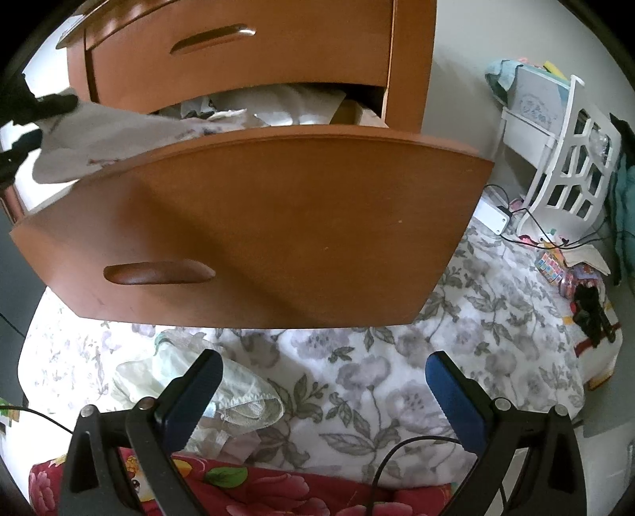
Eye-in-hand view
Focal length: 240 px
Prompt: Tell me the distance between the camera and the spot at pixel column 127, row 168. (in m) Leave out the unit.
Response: 0.075

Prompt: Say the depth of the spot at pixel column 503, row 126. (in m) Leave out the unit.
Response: 0.467

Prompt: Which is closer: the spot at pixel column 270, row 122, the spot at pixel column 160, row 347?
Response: spot at pixel column 160, row 347

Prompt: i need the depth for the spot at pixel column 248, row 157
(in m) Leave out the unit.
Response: 0.082

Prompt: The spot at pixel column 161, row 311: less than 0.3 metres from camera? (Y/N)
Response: Y

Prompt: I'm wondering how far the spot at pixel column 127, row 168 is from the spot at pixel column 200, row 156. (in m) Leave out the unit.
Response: 0.040

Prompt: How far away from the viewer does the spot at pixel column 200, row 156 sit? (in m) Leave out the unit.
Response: 0.079

